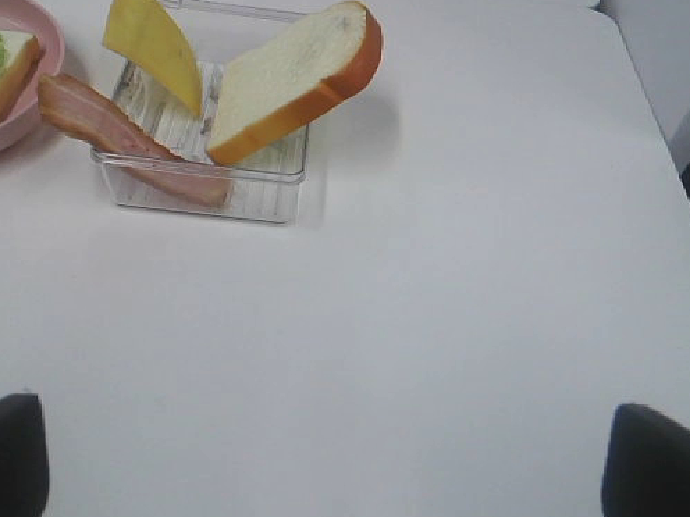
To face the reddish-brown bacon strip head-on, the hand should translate 14.3 centimetres left and 1.1 centimetres up.
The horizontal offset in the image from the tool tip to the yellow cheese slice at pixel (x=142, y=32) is 12.4 centimetres left.
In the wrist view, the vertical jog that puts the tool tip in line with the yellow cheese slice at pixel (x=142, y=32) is 5.2 centimetres up.
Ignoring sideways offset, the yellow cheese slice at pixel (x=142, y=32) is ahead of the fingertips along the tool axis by 41.9 centimetres.
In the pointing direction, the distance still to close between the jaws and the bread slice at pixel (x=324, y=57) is 36.2 centimetres.
